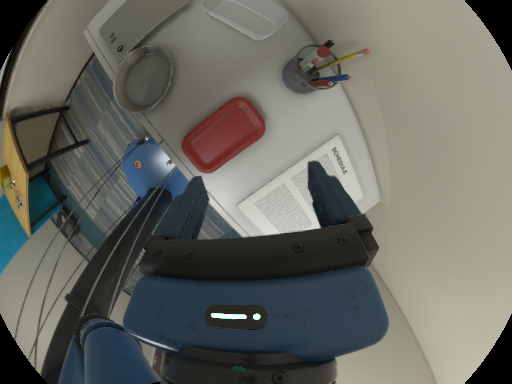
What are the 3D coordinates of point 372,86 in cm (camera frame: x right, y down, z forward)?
(20.9, -19.0, 21.5)

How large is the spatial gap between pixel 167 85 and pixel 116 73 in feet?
0.435

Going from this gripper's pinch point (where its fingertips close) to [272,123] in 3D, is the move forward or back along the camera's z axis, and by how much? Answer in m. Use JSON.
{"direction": "forward", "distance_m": 0.184}

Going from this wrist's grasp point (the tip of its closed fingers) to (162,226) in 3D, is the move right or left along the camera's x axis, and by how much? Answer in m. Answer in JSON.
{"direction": "left", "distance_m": 0.059}

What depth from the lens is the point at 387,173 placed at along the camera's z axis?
34.2 centimetres

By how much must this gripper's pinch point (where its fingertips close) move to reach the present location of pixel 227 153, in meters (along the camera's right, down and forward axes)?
(-0.057, -0.068, 0.181)

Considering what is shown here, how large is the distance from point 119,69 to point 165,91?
14.5cm

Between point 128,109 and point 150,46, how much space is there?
0.140m

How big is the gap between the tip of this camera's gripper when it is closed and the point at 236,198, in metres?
0.260

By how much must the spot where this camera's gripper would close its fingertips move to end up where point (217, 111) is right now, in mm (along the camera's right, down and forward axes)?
(-72, -143, 140)

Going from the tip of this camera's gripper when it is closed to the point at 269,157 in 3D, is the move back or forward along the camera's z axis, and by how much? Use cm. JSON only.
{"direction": "forward", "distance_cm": 21.6}

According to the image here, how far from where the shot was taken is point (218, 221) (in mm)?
1394

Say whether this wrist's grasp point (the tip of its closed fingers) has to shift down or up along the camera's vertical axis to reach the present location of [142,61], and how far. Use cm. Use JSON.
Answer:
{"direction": "up", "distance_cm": 27.1}

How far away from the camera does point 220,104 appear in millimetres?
311

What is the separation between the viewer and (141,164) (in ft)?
2.812

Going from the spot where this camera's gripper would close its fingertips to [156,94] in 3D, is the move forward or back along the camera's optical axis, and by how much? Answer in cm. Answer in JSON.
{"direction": "forward", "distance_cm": 12.0}

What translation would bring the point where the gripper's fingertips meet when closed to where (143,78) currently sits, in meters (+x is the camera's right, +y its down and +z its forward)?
(-0.239, -0.233, 0.098)

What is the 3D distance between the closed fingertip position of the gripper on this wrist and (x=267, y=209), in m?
0.275

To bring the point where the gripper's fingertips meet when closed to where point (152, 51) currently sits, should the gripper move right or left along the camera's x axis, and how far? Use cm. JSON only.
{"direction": "left", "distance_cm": 21.4}

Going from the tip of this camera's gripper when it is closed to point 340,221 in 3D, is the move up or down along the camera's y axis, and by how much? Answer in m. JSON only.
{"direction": "down", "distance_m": 0.025}
